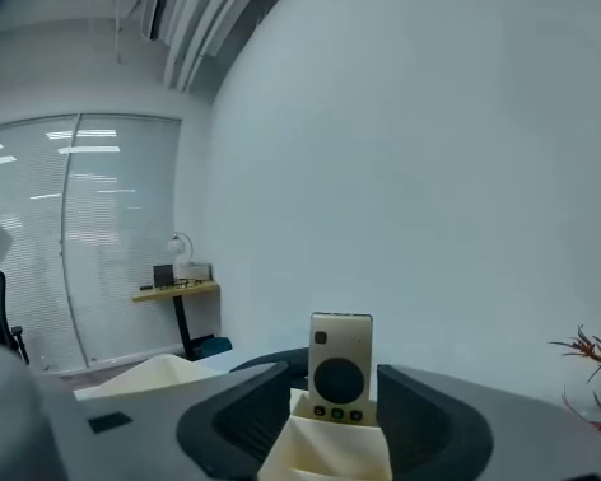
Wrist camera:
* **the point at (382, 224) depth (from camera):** 33.4 cm
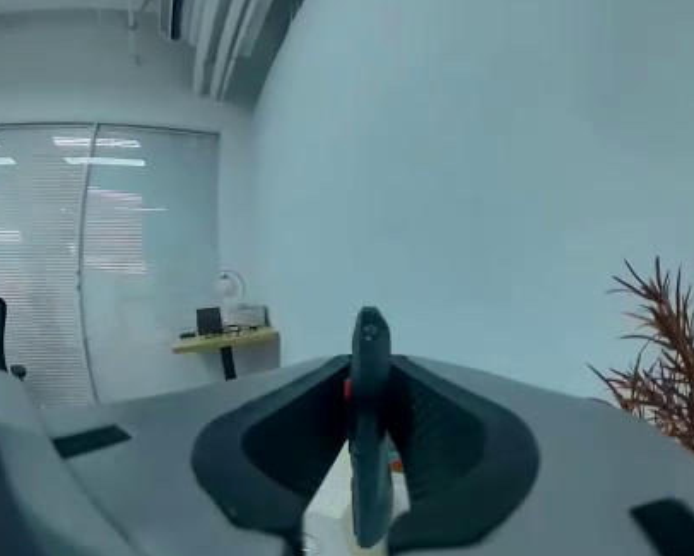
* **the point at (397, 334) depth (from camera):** 62.2 cm
